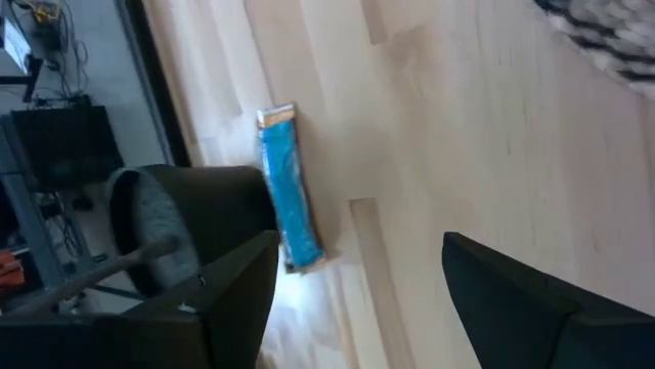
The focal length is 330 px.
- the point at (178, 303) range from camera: 6.2 centimetres
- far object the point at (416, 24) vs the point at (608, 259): the point at (416, 24)
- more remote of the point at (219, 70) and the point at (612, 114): the point at (219, 70)
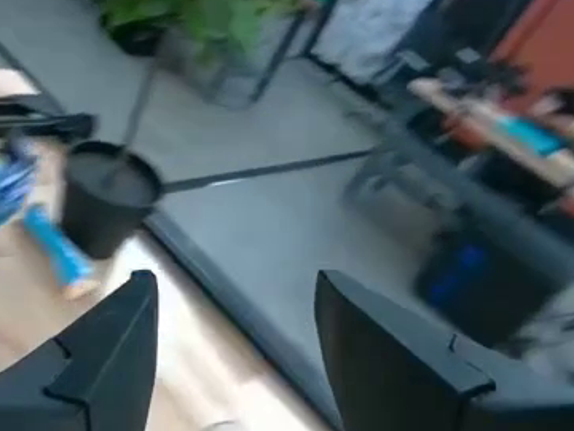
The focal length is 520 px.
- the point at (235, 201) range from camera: 262.7 centimetres
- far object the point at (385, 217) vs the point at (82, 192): the point at (385, 217)
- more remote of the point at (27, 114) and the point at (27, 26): the point at (27, 26)
